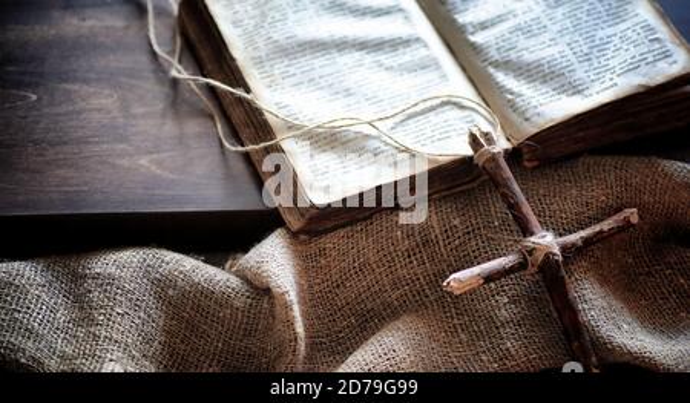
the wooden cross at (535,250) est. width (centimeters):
11.4
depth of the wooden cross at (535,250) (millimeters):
715
